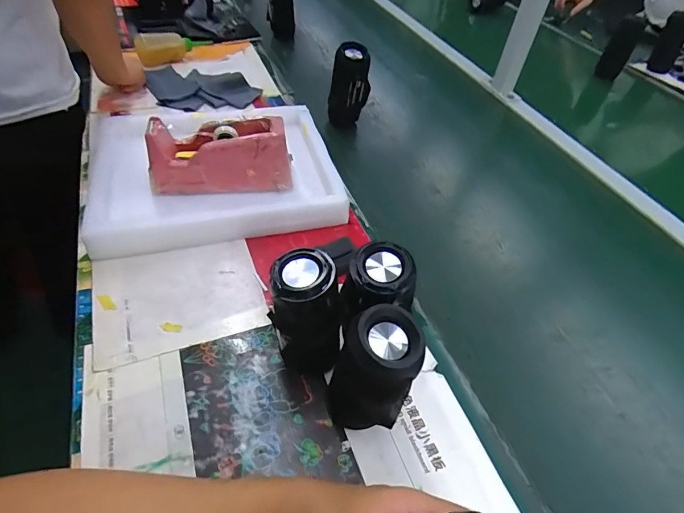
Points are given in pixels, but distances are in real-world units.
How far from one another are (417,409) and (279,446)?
14.9cm

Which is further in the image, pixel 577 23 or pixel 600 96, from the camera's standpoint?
pixel 577 23

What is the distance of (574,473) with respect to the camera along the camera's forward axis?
1.377 feet

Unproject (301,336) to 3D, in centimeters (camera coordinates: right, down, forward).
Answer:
(-3.8, 7.6, 38.6)

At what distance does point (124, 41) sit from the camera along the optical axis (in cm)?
98.5

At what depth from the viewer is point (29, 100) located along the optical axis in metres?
0.690

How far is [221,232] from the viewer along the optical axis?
56.3 cm

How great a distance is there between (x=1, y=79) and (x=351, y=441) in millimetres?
759

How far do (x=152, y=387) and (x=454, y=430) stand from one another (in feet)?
1.047

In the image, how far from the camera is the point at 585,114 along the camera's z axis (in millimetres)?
1294

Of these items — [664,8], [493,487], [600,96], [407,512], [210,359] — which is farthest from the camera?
[664,8]

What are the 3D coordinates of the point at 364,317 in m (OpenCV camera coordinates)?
(0.018, 0.050, 0.331)

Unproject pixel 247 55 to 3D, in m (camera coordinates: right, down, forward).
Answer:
(-0.235, -0.498, 1.012)

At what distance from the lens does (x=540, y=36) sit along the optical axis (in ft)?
4.827

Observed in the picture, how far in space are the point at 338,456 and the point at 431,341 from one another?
16.9 cm

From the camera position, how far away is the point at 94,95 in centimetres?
81.1

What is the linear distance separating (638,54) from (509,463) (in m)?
1.473

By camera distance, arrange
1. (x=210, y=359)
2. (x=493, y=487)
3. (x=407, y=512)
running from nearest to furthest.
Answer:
(x=407, y=512)
(x=493, y=487)
(x=210, y=359)

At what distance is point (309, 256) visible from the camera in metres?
0.374

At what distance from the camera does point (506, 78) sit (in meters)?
0.990

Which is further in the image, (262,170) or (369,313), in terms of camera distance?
(262,170)

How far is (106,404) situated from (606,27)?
81.29 inches
